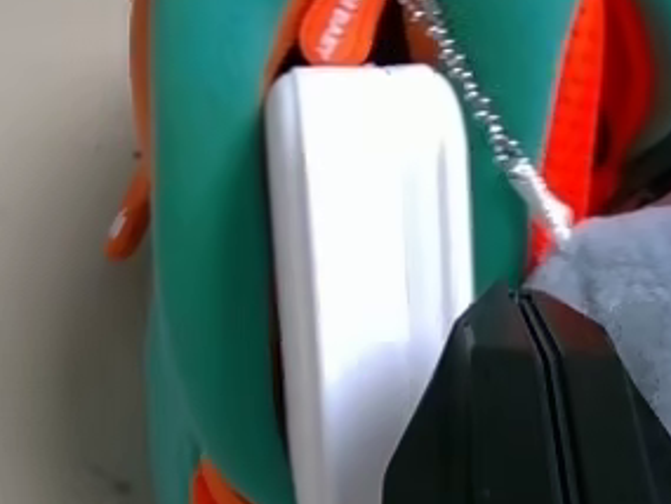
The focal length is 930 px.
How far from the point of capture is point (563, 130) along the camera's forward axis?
18.6 cm

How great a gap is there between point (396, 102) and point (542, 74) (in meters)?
0.036

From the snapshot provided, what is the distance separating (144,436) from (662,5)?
26.7 centimetres

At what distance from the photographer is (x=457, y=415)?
9.8 cm

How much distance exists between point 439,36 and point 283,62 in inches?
1.13

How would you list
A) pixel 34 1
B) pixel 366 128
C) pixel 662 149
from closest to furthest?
pixel 366 128, pixel 662 149, pixel 34 1

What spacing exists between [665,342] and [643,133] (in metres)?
0.110

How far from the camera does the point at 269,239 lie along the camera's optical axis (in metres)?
0.171

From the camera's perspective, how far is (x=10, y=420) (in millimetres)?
377

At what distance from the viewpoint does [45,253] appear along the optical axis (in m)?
0.434

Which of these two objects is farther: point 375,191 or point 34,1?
point 34,1

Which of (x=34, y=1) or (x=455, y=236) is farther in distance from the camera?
(x=34, y=1)

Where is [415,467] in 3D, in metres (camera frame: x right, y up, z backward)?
(0.008, -0.022, -0.094)

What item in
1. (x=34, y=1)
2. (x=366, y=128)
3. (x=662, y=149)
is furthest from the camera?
(x=34, y=1)

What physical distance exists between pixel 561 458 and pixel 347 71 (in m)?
0.086

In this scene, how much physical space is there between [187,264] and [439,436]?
0.284 ft

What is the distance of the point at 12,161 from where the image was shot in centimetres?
47.0

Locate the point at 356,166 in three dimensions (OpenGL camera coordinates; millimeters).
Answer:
(4, 14, -154)

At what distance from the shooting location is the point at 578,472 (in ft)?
0.292

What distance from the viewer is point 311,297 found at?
15.5 cm

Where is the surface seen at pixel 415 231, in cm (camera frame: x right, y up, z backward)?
(1.4, 0.3, -15.7)

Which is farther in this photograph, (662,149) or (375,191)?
(662,149)

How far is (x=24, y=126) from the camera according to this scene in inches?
19.22
